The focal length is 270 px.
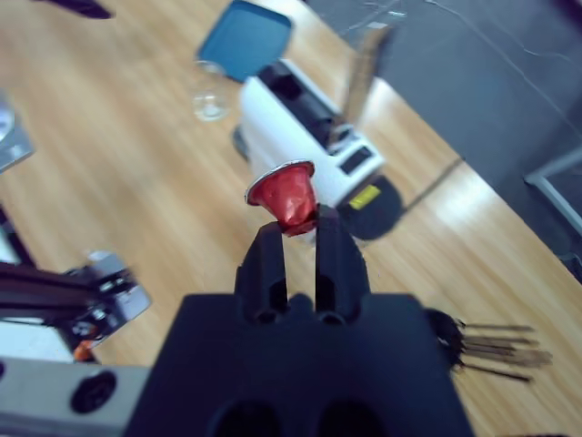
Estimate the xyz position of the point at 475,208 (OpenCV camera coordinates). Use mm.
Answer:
(385, -51, 589)

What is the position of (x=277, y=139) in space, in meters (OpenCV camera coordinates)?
(-0.027, -0.119, 0.349)

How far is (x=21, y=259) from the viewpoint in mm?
439

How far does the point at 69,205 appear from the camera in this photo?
0.465 meters

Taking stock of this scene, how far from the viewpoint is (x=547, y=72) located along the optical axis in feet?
6.178

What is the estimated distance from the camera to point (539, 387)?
50.0cm

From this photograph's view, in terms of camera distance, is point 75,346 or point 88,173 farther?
point 88,173

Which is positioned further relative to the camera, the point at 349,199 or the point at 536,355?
the point at 536,355

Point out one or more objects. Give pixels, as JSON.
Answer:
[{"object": "red capsule", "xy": [285, 195]}]

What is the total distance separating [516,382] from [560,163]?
4.761ft

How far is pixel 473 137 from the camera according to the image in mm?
1600

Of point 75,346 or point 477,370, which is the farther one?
point 477,370

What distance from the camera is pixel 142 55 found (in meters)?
0.569

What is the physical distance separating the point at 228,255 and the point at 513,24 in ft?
9.280

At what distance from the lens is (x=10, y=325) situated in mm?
399

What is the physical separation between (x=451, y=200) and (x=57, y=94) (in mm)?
834

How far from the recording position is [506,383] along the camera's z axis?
495mm

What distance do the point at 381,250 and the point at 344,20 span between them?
6.009ft
